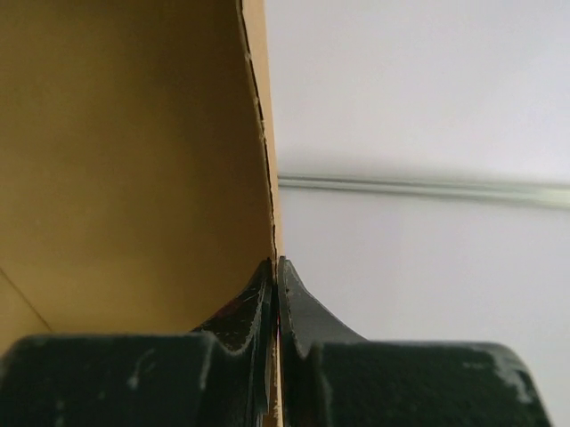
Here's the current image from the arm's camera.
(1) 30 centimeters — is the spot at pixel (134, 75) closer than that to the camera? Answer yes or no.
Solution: Yes.
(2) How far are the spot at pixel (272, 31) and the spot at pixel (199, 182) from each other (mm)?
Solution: About 443 millimeters.
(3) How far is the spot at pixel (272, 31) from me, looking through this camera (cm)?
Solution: About 53.4 centimeters.
